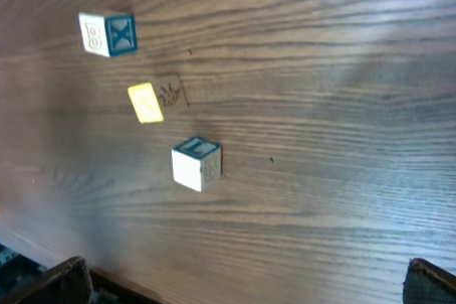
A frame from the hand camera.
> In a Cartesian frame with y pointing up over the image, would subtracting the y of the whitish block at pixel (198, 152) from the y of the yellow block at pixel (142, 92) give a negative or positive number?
Positive
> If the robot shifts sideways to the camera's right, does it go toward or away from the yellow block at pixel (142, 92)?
Away from
